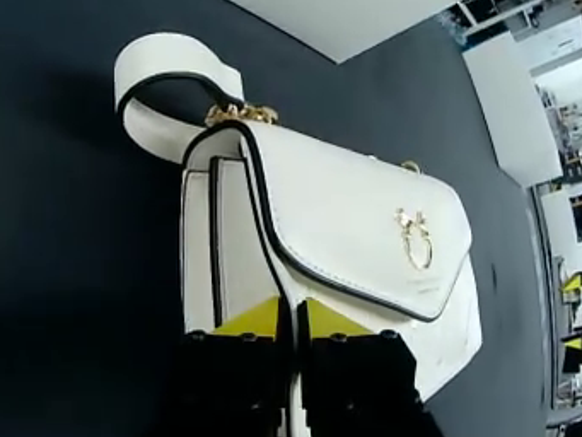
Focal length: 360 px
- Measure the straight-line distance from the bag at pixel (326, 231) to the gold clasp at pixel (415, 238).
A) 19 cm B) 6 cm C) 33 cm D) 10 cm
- B)
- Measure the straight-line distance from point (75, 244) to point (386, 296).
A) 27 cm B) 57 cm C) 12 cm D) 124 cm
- C)
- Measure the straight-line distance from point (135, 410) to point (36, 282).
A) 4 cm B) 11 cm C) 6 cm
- C)
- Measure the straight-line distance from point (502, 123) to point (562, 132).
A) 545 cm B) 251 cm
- A)
